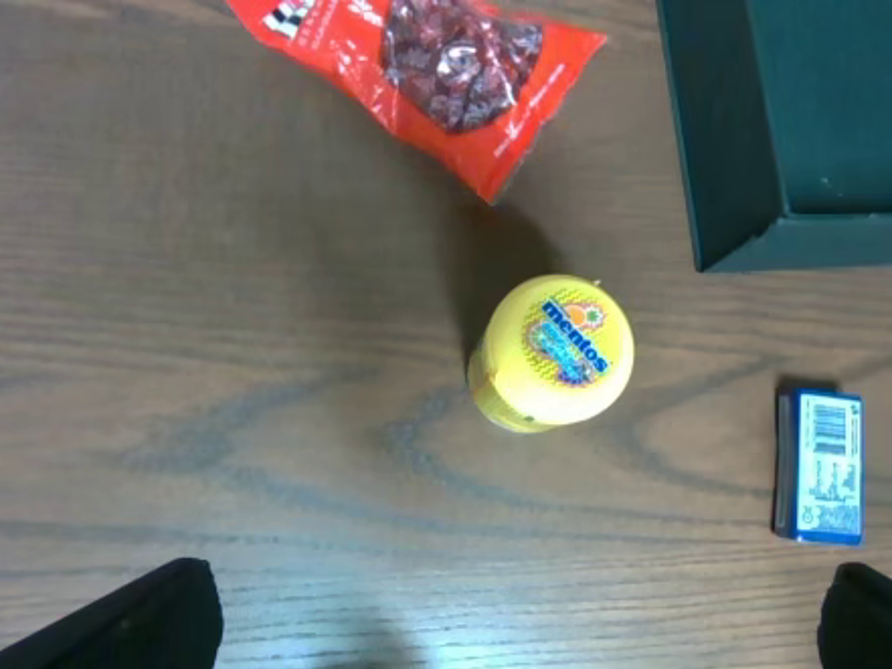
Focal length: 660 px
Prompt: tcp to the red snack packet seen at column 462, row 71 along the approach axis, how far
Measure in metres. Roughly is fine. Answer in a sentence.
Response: The forward offset of the red snack packet seen at column 462, row 71 from the gripper's fingertips along the gripper's axis is 0.28 metres.

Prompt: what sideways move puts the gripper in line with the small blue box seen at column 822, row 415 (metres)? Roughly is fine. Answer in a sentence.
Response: The left-right offset of the small blue box seen at column 822, row 415 with respect to the end effector is 0.16 metres right.

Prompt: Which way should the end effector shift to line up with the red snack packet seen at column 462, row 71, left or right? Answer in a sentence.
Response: To bring the tool in line with the red snack packet seen at column 462, row 71, nudge it left.

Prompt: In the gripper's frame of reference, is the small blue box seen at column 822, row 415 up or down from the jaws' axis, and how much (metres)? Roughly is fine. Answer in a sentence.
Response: The gripper's vertical error to the small blue box seen at column 822, row 415, expressed in its own frame, is 0.10 metres down.

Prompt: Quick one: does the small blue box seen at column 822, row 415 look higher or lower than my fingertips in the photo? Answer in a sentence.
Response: In the photo, the small blue box seen at column 822, row 415 appears higher than the fingertips.

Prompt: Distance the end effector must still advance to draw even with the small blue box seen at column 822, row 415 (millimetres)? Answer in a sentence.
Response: Measured along the approach axis, the fingertips are short of the small blue box seen at column 822, row 415 by 217 millimetres.

